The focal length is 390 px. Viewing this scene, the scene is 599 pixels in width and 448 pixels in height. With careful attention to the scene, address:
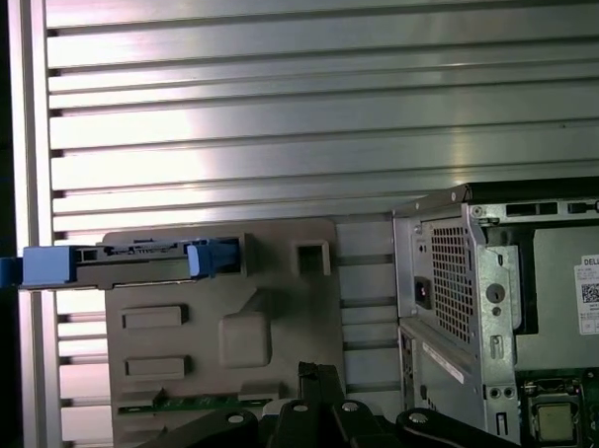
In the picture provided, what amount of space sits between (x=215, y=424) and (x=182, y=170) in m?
0.306

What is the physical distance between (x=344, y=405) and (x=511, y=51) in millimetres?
394

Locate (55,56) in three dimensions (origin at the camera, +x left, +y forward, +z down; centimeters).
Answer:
(23.8, 37.6, -16.4)

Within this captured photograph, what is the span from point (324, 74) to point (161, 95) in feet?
0.520

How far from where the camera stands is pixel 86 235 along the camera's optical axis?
0.370 meters

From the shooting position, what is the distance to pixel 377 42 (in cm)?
37.7

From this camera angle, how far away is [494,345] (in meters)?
0.194

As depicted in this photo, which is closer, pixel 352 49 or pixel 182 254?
pixel 182 254

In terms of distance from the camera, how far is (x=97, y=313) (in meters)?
0.367

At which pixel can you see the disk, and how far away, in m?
[128, 262], 0.214 m

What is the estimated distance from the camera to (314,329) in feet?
1.186

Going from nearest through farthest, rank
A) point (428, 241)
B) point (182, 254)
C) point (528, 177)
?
point (182, 254)
point (428, 241)
point (528, 177)

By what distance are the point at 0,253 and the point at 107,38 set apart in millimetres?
1132

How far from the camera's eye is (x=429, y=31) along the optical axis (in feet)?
1.238

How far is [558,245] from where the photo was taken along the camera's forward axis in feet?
0.689

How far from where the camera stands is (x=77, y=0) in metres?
0.378

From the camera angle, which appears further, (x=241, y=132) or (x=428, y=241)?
(x=241, y=132)

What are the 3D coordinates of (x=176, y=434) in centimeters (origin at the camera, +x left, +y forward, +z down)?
(3.0, 9.5, 5.2)
